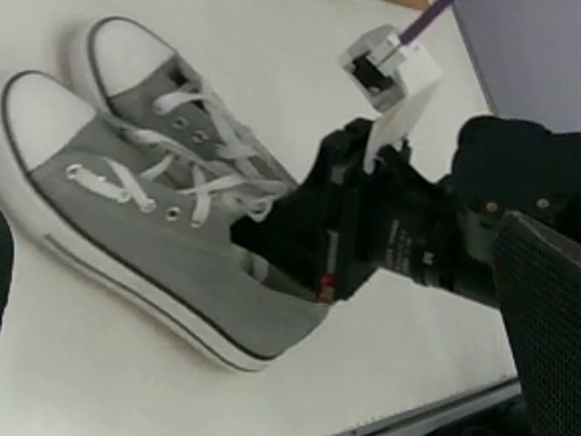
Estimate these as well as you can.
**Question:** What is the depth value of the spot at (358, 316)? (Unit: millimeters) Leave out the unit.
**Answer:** 652

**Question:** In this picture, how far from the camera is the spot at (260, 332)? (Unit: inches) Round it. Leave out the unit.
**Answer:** 20

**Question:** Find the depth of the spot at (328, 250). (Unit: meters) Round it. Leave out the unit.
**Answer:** 0.45

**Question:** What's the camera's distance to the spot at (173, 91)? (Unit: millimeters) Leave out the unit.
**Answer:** 539

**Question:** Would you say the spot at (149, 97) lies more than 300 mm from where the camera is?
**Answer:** yes

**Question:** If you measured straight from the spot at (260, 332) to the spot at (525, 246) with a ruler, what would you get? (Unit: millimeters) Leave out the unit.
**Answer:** 388

